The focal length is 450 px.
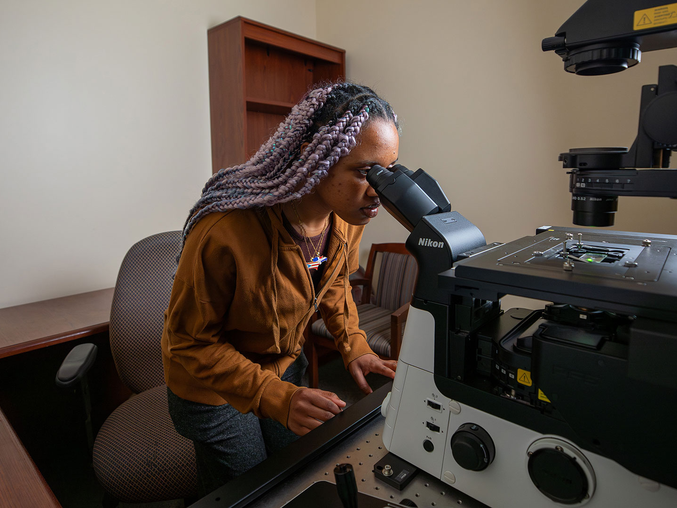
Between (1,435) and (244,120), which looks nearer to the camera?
(1,435)

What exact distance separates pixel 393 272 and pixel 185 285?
72.7 inches

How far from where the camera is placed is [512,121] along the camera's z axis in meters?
2.23

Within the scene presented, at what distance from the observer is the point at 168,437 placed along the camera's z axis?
1289 millimetres

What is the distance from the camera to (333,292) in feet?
4.18

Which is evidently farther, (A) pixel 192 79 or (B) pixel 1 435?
(A) pixel 192 79

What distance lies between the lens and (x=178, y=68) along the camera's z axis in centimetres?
243

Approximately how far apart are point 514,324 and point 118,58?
2.28 m

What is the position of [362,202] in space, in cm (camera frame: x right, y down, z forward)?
(5, -10, 89)

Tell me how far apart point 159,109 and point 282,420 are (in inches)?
80.1

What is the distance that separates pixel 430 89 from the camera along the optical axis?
2.56m

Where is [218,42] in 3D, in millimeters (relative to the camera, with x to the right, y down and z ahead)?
(-650, -1153, 2465)

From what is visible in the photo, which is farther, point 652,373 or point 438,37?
point 438,37

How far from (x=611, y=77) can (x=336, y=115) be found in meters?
1.59

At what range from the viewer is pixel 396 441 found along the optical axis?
25.7 inches

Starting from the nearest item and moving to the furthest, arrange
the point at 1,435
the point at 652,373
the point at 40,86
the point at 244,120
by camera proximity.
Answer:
the point at 652,373 < the point at 1,435 < the point at 40,86 < the point at 244,120

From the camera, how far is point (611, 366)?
458mm

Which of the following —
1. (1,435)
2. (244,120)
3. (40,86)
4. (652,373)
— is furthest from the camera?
(244,120)

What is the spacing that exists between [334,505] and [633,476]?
35 centimetres

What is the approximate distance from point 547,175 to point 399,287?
3.21 feet

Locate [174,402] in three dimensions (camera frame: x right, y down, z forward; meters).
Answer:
(-0.39, 0.35, 1.08)

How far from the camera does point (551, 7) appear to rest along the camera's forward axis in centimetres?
202

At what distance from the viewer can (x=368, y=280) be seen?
2682mm
